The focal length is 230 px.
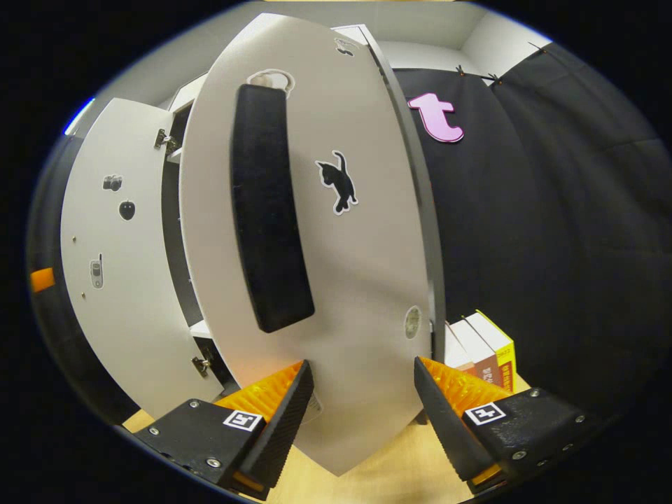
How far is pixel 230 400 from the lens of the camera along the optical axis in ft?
0.26

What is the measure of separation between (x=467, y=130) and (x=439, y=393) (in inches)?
41.16

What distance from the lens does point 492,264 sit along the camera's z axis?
0.69 meters

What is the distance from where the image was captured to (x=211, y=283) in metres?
0.11

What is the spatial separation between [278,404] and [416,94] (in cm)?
120.7

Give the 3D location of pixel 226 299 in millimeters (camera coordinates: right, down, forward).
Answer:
(-65, 30, 116)

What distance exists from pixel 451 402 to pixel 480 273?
0.81m

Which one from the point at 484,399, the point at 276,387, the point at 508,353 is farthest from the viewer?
the point at 508,353

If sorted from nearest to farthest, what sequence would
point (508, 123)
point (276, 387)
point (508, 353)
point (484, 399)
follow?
point (484, 399)
point (276, 387)
point (508, 353)
point (508, 123)

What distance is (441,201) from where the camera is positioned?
0.74 meters

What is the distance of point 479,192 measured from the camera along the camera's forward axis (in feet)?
2.28

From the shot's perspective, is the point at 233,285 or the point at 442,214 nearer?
the point at 233,285

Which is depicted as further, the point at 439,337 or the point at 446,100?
the point at 446,100

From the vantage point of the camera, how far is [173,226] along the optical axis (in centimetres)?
40.9

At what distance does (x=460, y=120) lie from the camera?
2.297 feet

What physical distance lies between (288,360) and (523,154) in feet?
3.76

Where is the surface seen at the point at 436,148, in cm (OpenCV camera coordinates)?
(38.7, -47.6, 72.9)

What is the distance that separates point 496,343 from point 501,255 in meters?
0.56

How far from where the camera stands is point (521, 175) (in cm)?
63.2

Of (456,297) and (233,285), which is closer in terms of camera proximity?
(233,285)

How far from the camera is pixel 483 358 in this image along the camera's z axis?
262mm

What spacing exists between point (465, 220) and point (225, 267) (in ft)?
2.69

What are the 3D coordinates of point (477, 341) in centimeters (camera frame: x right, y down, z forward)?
(25.9, 18.9, 32.1)
